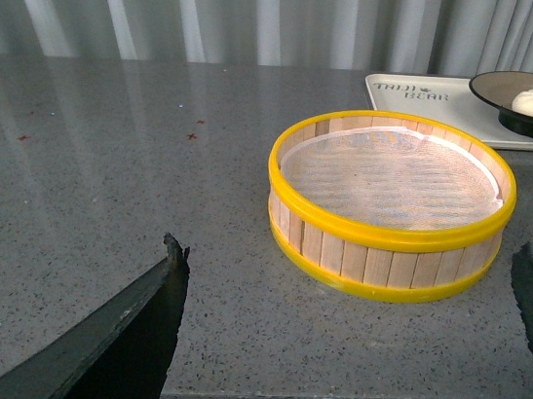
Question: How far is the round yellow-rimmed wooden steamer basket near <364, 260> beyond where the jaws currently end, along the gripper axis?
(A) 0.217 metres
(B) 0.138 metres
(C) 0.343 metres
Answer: B

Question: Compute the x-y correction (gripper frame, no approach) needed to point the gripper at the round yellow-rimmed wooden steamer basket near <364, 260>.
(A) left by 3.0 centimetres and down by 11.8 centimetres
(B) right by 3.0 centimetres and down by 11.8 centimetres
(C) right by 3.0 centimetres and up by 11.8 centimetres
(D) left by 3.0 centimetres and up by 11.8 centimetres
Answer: B

